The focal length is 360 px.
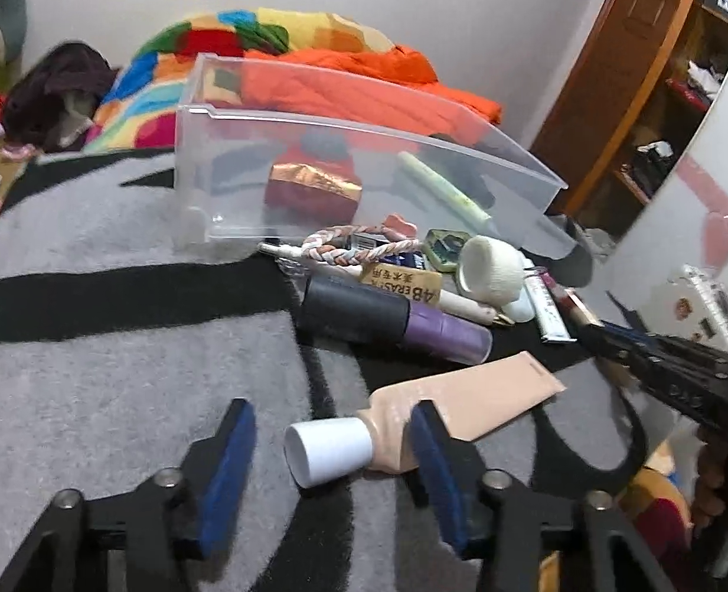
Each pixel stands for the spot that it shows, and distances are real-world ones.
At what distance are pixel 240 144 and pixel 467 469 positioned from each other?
0.503 ft

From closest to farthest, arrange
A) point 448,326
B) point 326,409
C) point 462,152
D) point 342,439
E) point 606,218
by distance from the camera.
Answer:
point 342,439, point 326,409, point 448,326, point 462,152, point 606,218

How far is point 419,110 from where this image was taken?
1.060ft

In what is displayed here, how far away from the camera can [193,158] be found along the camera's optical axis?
0.143m

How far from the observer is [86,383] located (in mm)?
105

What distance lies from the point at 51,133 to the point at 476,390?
1005 mm

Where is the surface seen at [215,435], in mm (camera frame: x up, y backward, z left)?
(-38, -87, 40)

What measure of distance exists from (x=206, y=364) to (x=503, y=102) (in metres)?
2.487

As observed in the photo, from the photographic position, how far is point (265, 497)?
0.102m

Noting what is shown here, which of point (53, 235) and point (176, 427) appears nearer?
point (176, 427)

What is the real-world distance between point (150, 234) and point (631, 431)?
30.9 cm

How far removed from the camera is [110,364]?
0.114 metres

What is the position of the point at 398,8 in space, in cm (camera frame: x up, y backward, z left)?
(144.1, -139.4, -20.8)

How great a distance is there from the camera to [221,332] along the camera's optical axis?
14.4cm

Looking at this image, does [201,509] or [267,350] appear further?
[267,350]

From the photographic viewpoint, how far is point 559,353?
20.4cm

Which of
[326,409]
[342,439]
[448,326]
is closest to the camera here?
[342,439]

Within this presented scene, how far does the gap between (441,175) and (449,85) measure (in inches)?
81.36

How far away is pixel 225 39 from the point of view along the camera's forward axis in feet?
2.075

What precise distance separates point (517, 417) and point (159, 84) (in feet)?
2.517

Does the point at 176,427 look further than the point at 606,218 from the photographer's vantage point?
No

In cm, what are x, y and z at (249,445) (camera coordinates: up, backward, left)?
(-4.5, -9.9, 3.4)

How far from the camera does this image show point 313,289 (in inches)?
5.69
